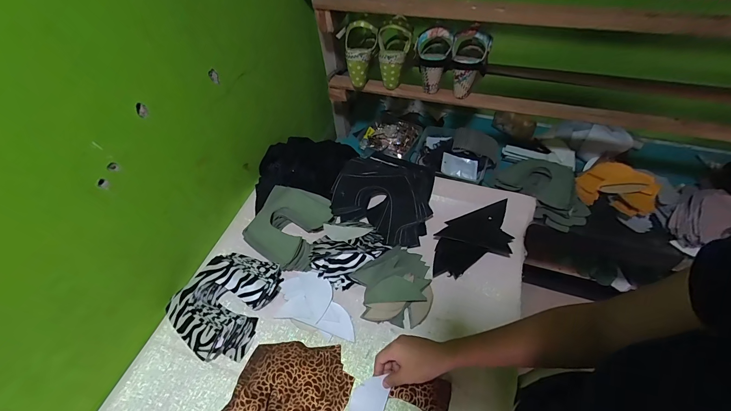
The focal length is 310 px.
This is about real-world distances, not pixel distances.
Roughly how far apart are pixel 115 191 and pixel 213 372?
0.32 meters

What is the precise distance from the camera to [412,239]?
644 mm

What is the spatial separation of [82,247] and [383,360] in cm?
44.4

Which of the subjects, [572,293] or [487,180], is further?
[572,293]

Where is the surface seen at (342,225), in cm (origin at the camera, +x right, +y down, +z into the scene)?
(-4.6, 4.2, 64.0)

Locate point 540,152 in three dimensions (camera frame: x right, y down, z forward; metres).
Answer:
(0.505, -0.154, 0.901)

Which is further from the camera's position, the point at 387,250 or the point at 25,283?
the point at 387,250

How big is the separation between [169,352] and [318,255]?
0.30 m

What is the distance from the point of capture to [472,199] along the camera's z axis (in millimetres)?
691

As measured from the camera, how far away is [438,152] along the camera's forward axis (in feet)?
3.00

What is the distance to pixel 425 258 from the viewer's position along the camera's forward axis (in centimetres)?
61.5

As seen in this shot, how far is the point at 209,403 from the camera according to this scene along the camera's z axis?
488 millimetres

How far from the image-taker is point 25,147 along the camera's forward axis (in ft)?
1.14

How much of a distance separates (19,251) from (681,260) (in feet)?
3.94

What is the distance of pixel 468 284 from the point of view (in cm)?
58.7

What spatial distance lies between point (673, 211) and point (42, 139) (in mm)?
1196

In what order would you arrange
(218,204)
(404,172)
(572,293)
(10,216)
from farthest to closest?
(572,293) > (404,172) > (218,204) > (10,216)

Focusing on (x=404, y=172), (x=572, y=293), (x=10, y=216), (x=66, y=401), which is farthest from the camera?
(x=572, y=293)

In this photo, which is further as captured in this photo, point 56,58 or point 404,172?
point 404,172

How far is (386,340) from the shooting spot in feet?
1.75

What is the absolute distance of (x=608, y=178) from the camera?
2.696 ft

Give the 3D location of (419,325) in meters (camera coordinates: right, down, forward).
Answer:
(0.094, 0.210, 0.548)

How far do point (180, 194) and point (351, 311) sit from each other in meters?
0.36
